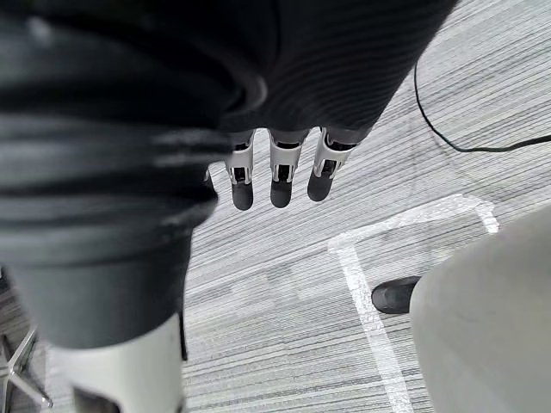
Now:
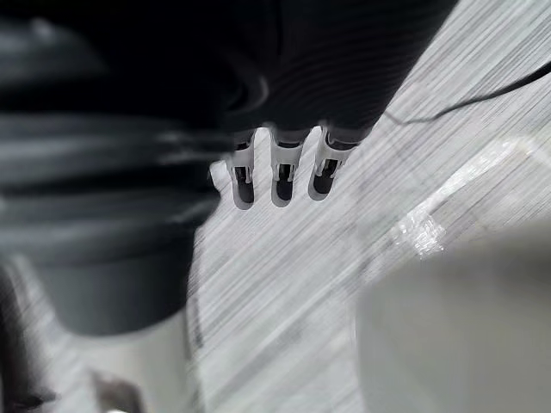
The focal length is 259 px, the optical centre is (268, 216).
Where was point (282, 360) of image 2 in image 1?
[219, 297]
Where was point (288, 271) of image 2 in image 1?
[248, 235]
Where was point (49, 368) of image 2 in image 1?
hidden
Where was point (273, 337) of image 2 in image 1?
[219, 279]
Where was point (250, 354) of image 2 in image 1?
[200, 284]
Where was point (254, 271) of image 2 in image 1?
[224, 225]
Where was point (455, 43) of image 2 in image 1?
[477, 82]
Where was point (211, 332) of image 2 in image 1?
hidden
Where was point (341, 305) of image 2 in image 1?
[274, 276]
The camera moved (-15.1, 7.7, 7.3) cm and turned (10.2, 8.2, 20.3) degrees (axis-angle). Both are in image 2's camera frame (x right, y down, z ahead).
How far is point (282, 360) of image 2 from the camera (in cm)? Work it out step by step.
Same point in image 1: (219, 297)
Lens distortion: small
Without the rotation = (219, 297) rotated by (-10.2, -8.2, -20.3) degrees = (218, 375)
Disparity in x = 218 - 282 = -64 px
Pixels from centre = 218 - 268 = -50 px
Depth = (focal length · move right - pixels from centre · move ahead) / disparity = (259 · (-15.1) - (-50) · 7.3) / (-64) = (-3910.9 - (-365)) / (-64) = -3545.9 / (-64) = 55.4 cm
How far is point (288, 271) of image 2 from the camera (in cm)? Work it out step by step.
Same point in image 1: (248, 235)
Lens distortion: small
Without the rotation = (248, 235) rotated by (-10.2, -8.2, -20.3) degrees = (226, 295)
Disparity in x = 226 - 288 = -62 px
Pixels from centre = 226 - 268 = -42 px
Depth = (focal length · move right - pixels from centre · move ahead) / disparity = (259 · (-15.1) - (-42) · 7.3) / (-62) = (-3910.9 - (-306.6)) / (-62) = -3604.3 / (-62) = 58.1 cm
